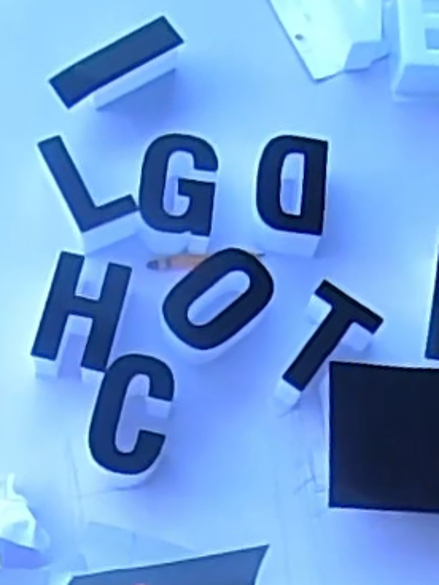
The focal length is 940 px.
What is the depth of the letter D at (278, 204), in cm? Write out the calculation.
Opposite edges: (293, 135), (287, 253)
True size ≈ 9.1 cm
Size in the image = √((293 - 287)² + (253 - 135)²) = 118 px
Distance from the camera = focal length · true size / size in the image = 940 · 9.1 / 118 = 72.5 cm
